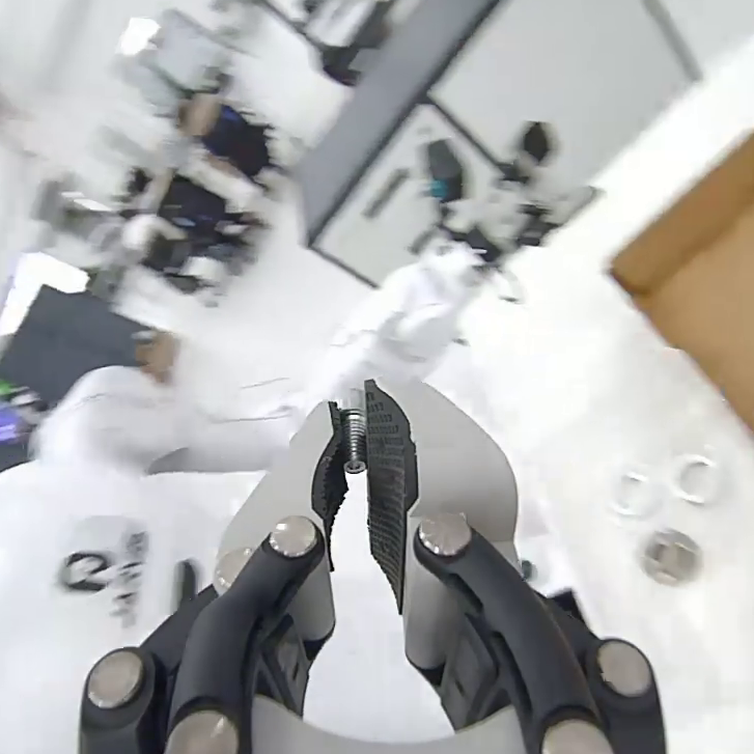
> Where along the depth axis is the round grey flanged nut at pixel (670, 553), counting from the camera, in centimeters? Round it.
49
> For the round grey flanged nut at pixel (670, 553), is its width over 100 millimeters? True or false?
false
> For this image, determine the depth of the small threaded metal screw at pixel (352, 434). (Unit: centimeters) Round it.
13
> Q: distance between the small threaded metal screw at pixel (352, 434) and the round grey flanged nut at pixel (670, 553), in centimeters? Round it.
48
